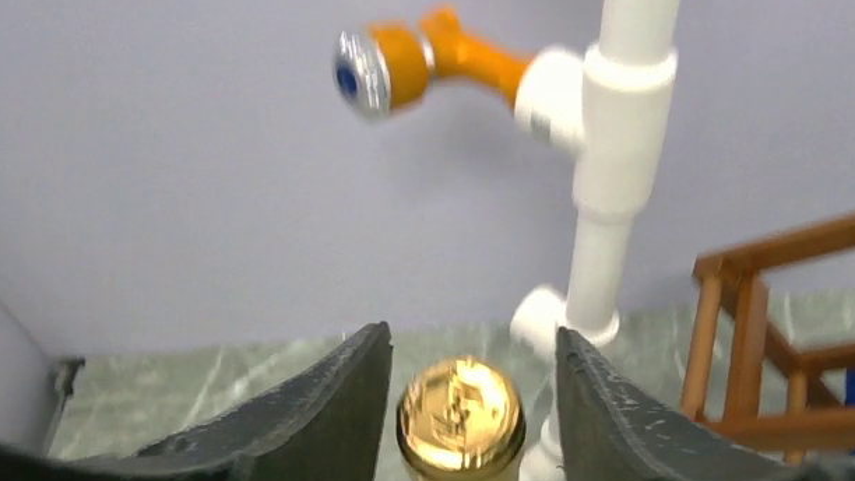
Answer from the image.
Prompt: Judging by the image, how wide do you think the gold cap at (461, 418) is in meters? Leave out the unit.
Response: 0.027

Prompt: Give me the depth of the gold cap at (461, 418). (Unit: meters) Leave out the unit.
Response: 0.128

